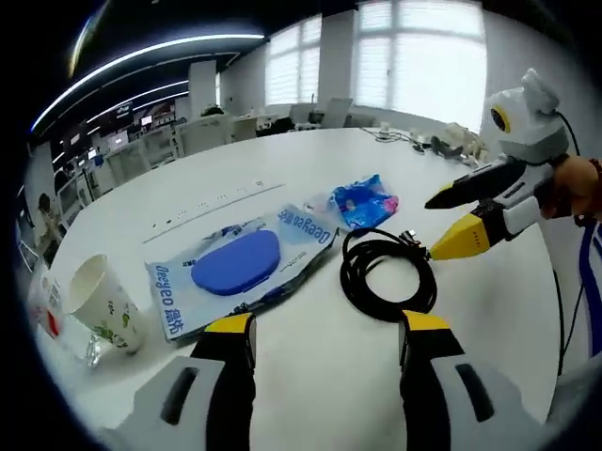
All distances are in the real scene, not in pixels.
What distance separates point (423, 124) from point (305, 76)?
7.229 feet

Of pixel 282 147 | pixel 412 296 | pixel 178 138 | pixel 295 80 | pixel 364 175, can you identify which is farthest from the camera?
pixel 295 80

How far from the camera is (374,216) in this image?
292 mm

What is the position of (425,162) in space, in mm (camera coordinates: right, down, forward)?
(382, -256, 630)

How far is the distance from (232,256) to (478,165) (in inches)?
39.60

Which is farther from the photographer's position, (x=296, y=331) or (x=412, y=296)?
(x=412, y=296)

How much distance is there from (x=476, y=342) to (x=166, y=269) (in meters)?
0.337

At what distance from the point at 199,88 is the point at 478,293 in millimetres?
5998

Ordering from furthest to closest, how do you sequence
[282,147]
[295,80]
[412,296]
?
[295,80] > [282,147] > [412,296]

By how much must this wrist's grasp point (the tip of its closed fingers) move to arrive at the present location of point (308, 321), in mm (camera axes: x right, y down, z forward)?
(-8, 28, 37)

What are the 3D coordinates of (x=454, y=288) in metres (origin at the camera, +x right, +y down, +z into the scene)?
(0.153, 0.066, 0.186)

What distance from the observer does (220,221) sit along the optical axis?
0.919 feet

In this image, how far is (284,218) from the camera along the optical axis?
264mm

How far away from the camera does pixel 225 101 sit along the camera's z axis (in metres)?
4.633

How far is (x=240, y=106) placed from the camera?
4.290 metres

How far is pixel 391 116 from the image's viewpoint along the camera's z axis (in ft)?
6.584

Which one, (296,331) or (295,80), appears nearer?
(296,331)

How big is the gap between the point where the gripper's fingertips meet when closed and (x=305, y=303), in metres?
0.056

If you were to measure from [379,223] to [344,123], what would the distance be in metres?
1.817

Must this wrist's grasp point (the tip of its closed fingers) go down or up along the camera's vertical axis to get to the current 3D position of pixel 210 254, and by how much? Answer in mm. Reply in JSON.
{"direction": "up", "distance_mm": 24}

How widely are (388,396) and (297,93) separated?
3877 mm

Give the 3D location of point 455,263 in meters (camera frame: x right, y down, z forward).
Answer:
(0.178, 0.042, 0.219)

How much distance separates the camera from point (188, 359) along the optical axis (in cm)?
5.5

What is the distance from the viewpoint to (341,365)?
129 millimetres

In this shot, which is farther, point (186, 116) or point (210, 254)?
point (186, 116)

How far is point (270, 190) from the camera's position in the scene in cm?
36.7

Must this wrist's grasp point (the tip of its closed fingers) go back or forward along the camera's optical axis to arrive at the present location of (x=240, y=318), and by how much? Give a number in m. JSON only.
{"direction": "back", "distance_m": 0.028}
